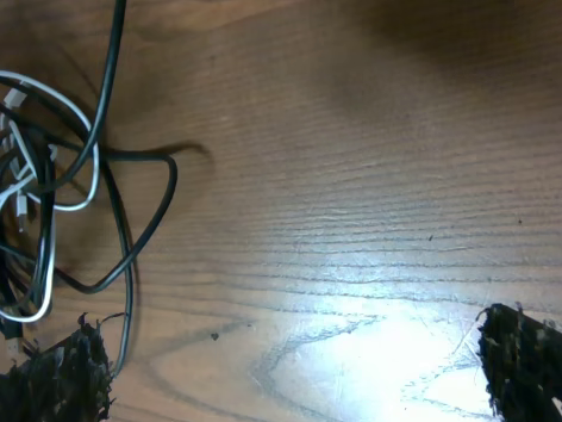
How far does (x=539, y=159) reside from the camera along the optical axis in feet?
0.590

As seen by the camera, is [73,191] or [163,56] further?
[73,191]

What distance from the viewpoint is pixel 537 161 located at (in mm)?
180

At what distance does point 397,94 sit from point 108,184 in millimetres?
196

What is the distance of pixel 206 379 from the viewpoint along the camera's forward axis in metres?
0.270

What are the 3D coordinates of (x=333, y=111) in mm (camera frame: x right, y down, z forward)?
(29, -54, 209)

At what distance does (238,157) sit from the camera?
9.15 inches

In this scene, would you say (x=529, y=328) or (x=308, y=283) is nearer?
(x=529, y=328)

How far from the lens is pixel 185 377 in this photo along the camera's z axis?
277 millimetres

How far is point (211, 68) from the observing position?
0.749ft

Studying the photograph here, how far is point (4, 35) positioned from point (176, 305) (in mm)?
233

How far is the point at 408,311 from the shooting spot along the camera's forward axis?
21.3 cm

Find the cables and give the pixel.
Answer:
(24,188)

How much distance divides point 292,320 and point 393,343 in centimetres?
6.1

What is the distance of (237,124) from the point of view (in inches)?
9.01

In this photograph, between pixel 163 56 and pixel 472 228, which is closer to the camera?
pixel 472 228

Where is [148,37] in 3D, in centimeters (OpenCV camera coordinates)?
(-8.3, -10.8, 23.9)

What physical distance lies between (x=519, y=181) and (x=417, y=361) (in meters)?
0.111
